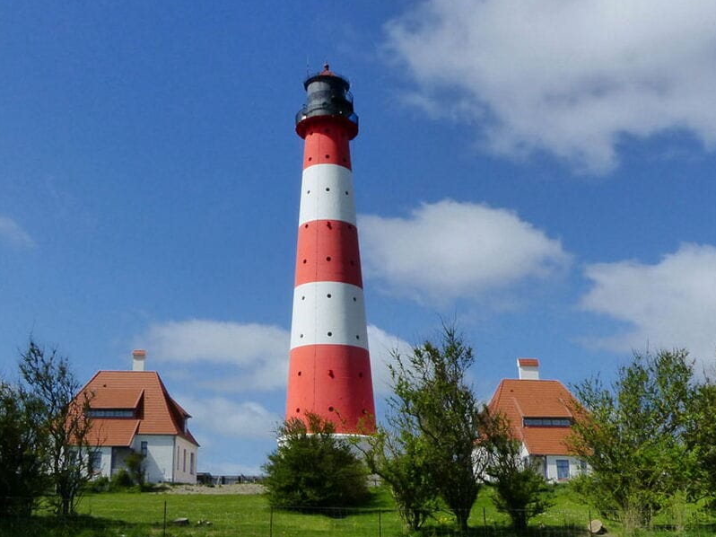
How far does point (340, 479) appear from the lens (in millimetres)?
30586

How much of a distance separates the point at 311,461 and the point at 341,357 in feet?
28.5

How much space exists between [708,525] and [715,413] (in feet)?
11.7

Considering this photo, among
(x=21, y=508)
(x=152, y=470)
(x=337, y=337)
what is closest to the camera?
(x=21, y=508)

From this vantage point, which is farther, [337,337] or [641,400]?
[337,337]

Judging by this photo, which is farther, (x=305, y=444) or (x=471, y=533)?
(x=305, y=444)

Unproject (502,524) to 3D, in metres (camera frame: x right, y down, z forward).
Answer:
(4.21, 7.46, 23.87)

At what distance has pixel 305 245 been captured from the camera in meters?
40.3

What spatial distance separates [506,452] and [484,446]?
0.65 m

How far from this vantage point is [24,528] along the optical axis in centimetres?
2092

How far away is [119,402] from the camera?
48.2m

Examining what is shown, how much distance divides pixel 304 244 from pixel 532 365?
73.9 feet

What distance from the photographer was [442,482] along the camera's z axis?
22.8m

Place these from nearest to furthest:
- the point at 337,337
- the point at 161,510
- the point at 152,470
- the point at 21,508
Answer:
1. the point at 21,508
2. the point at 161,510
3. the point at 337,337
4. the point at 152,470

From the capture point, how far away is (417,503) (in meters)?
22.7

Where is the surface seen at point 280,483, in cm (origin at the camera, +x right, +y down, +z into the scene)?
(-291, 804, 3050)

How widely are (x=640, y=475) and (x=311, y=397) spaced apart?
57.6 ft

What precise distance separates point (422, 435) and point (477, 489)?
2.15 m

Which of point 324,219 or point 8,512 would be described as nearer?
point 8,512

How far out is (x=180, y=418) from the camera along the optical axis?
51.4 metres

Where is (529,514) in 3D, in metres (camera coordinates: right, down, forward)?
(4.73, 6.76, 22.62)

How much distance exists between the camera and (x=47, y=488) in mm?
22714

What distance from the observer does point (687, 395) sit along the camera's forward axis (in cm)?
2569
